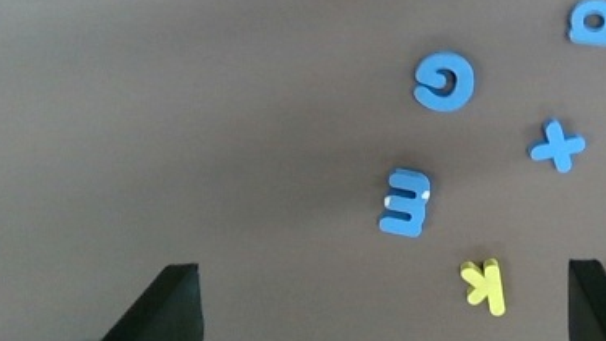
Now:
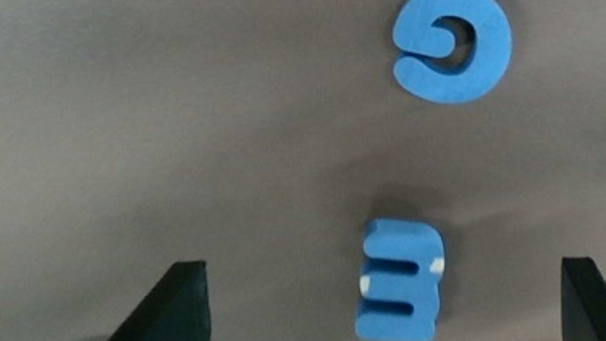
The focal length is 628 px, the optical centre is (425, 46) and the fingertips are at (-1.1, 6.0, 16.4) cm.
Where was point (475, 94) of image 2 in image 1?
[454, 108]
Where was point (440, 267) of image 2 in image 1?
[427, 196]
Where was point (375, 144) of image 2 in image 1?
[400, 128]
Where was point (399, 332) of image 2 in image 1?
[402, 229]
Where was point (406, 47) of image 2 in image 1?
[421, 81]
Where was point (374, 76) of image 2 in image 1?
[403, 93]
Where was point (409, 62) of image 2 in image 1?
[422, 88]
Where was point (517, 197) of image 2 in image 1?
[471, 164]
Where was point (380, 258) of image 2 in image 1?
[397, 188]
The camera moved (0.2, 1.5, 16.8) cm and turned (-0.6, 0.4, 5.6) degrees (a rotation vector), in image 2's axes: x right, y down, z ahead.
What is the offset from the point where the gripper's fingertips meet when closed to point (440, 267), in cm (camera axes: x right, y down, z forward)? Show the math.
Match in image 1: (427, 196)
Lens distortion: small
Corrected for the turn = (427, 196) rotated by (0.6, -0.4, -5.6) degrees = (437, 188)
Parallax in y = 188 − 267 = -79 px
Pixels from centre = 188 − 46 = 142 px
Depth = (focal length × move down − pixels from centre × move ahead) / parallax = (628 × 1.5 − 142 × 16.8) / (-79) = (942 − 2385.6) / (-79) = -1443.6 / (-79) = 18.3 cm
Right of the camera = (x − centre x) × depth / focal length = (440 − 425) × 18.3 / 628 = 0.4 cm
Down from the camera = (y − centre y) × depth / focal length = (267 − 46) × 18.3 / 628 = 6.4 cm
From the fingertips = (right, down, depth) − fingertips = (0.4, 6.4, 18.3) − (-1.1, 6.0, 16.4) = (1.5, 0.4, 1.9) cm
If I closed now, would that point be between the fingertips? no
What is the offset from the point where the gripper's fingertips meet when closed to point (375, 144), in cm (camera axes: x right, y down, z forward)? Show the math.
Match in image 1: (400, 128)
Lens distortion: small
Corrected for the turn = (400, 128) rotated by (0.6, -0.4, -5.6) degrees = (403, 124)
Parallax in x = 403 − 375 = 28 px
Pixels from centre = 403 − 425 = -22 px
Depth = (focal length × move right − pixels from centre × move ahead) / parallax = (628 × 0.2 − (-22) × 16.8) / 28 = (125.6 − (-369.6)) / 28 = 495.2 / 28 = 17.7 cm
Right of the camera = (x − centre x) × depth / focal length = (375 − 425) × 17.7 / 628 = -1.4 cm
Down from the camera = (y − centre y) × depth / focal length = (144 − 46) × 17.7 / 628 = 2.8 cm
From the fingertips = (right, down, depth) − fingertips = (-1.4, 2.8, 17.7) − (-1.1, 6.0, 16.4) = (-0.3, -3.2, 1.3) cm
If I closed now, would that point be between the fingertips? no
